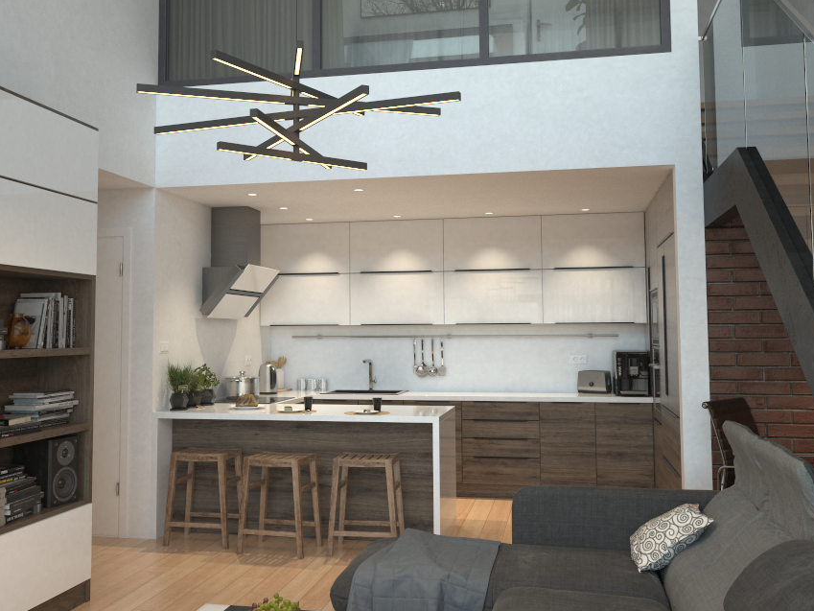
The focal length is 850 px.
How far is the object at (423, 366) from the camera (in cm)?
781.9
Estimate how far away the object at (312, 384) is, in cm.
800.3
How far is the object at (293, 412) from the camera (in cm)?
581.0
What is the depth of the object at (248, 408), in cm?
606.7
